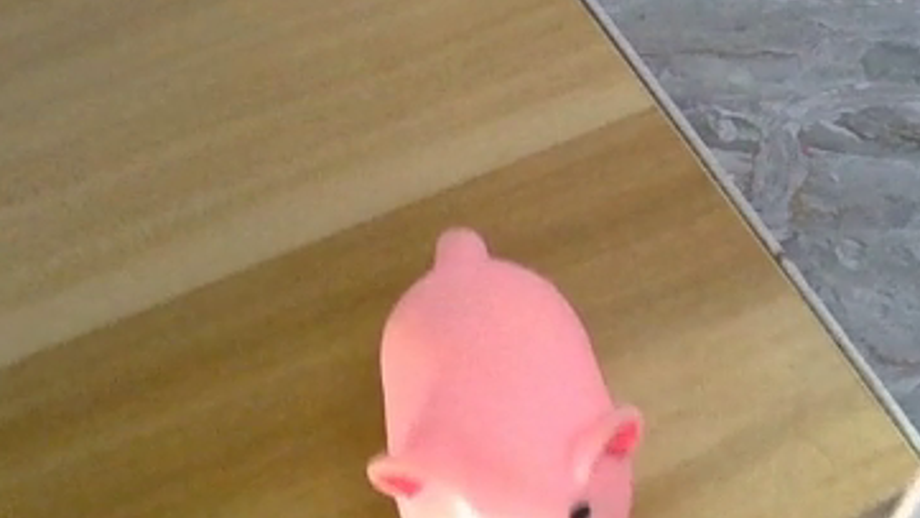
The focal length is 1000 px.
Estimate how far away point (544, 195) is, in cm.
16.9
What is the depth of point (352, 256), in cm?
16.5
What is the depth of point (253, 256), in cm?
16.7
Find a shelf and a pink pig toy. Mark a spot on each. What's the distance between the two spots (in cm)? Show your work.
Shelf: pixel (85, 162), depth ≈ 18.1 cm
Pink pig toy: pixel (493, 447), depth ≈ 11.8 cm
Difference across the image ≈ 8.6 cm
Depth difference = 18.1 − 11.8 = 6.3 cm
Straight-line distance = √(difference across the image² + depth difference²) = √(8.6² + 6.3²) = 10.7 cm
